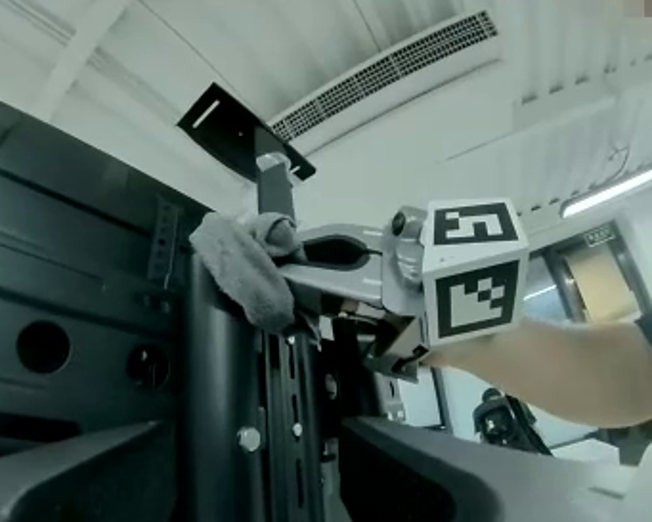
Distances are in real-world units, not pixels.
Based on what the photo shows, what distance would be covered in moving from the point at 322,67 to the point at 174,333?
1607 mm

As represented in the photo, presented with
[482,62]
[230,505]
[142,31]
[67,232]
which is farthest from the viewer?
[482,62]

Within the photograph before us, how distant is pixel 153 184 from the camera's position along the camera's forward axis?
34.6 cm

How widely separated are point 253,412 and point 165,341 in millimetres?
79

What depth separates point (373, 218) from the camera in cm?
274.0

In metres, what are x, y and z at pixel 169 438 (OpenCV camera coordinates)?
(-0.053, 0.064, 0.081)

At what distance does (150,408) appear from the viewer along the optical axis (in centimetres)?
14.2

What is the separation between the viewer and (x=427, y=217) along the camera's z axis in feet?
0.717

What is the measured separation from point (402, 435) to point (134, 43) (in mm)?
1677

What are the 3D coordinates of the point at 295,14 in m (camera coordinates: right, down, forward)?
(-0.085, -1.134, 1.115)

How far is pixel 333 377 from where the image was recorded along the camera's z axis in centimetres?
33.7

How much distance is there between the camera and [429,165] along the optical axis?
1747 millimetres

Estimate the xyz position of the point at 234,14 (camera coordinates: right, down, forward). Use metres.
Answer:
(-0.350, -1.121, 1.042)

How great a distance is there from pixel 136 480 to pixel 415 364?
0.213 meters

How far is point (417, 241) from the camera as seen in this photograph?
0.706ft

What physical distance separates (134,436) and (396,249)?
0.196m

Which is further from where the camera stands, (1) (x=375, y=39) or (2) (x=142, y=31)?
(1) (x=375, y=39)

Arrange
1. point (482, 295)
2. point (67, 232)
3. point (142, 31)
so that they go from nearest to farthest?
point (482, 295) → point (67, 232) → point (142, 31)

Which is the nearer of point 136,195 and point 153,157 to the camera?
point 136,195

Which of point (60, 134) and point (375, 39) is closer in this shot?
point (60, 134)

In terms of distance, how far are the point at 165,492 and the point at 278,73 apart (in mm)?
1674

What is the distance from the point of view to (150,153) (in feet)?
5.062

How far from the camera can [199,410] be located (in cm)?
13.9
